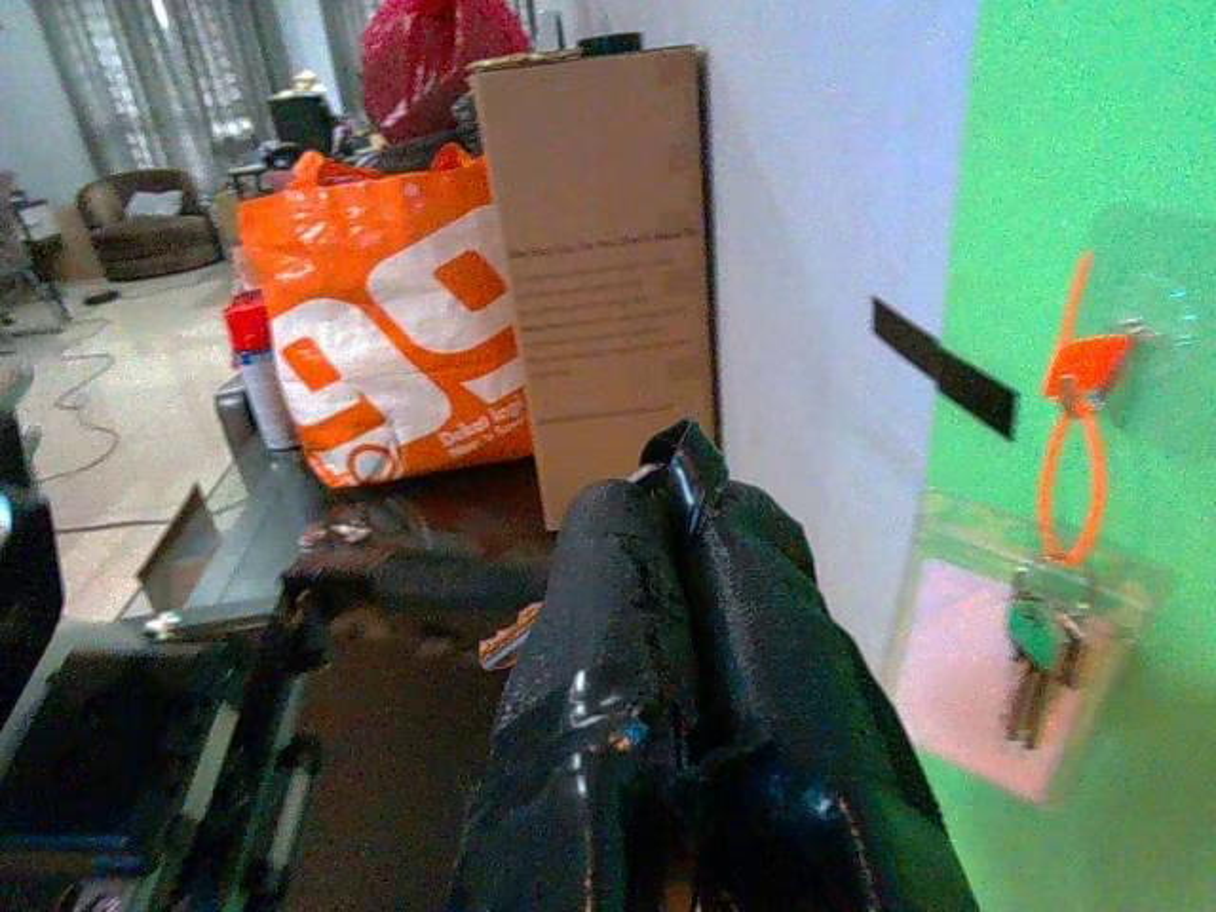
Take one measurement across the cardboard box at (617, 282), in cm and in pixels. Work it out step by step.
Actual span ≈ 15.5 cm
Opposite edges: (515, 299), (706, 268)
Apparent span = √((706 − 515)² + (299 − 268)²) = 193 px
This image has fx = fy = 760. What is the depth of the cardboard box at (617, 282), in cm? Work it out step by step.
Distance = focal length × actual span ÷ apparent span = 760 × 15.5 ÷ 193 = 61.0 cm
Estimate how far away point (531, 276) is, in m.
0.60
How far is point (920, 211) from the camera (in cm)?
28.3
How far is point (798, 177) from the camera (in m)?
0.41
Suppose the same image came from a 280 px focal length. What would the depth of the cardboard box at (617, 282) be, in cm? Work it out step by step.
Distance = focal length × actual span ÷ apparent span = 280 × 15.5 ÷ 193 = 22.5 cm
